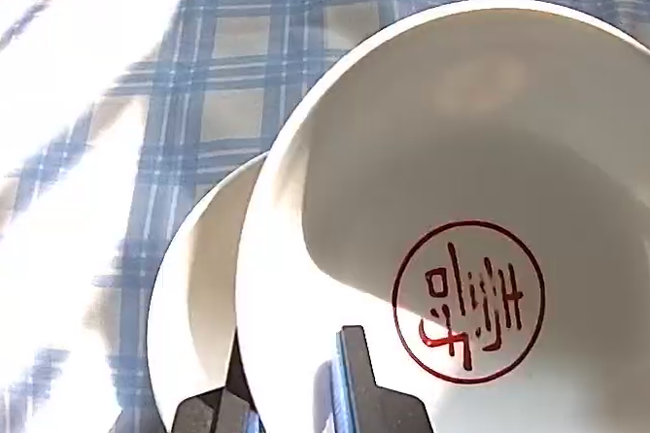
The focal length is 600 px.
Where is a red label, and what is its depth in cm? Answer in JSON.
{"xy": [467, 301], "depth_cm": 14.3}
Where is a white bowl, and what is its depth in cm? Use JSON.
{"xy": [511, 151], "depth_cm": 13.8}
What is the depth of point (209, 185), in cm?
26.6
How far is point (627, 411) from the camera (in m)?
0.124
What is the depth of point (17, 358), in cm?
23.4
